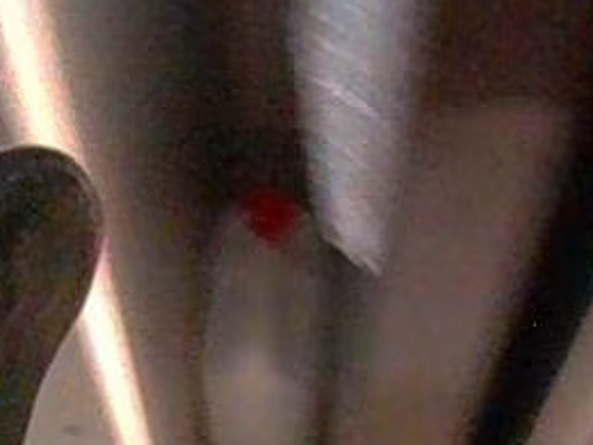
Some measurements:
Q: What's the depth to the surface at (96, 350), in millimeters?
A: About 445 millimeters.
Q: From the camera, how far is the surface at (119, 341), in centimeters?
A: 43 centimeters.
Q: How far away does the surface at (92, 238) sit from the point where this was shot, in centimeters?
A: 10 centimeters from the camera.
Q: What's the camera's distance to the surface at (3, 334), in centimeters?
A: I'd say 8 centimeters.
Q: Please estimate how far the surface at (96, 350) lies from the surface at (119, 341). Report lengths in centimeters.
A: About 2 centimeters.
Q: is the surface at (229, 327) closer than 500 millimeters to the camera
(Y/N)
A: N
